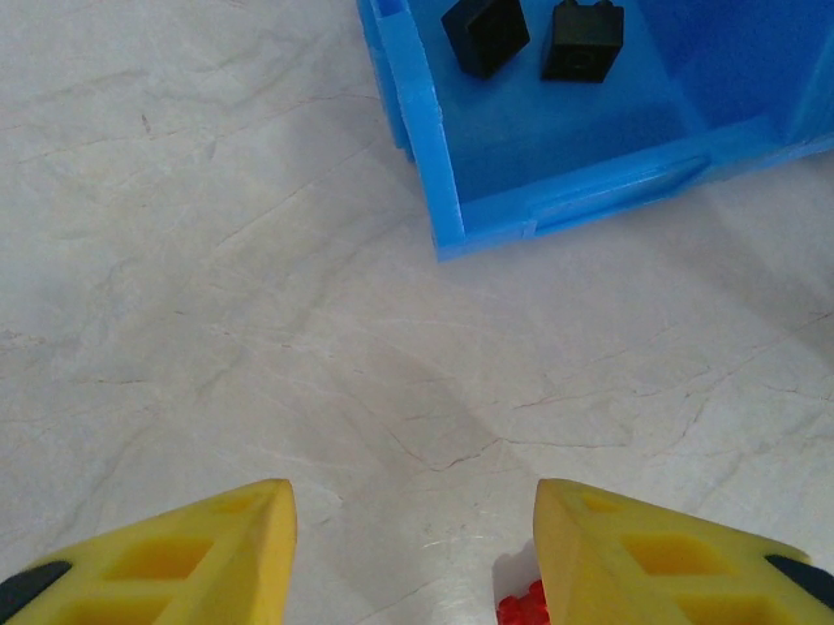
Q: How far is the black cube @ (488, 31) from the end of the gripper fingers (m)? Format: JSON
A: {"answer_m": 0.225}
